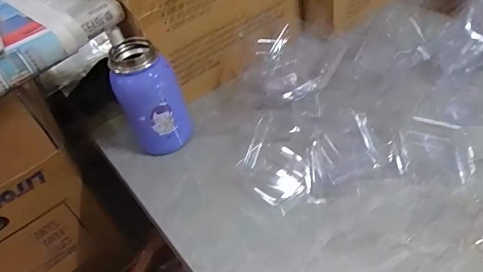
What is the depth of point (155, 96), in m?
0.468
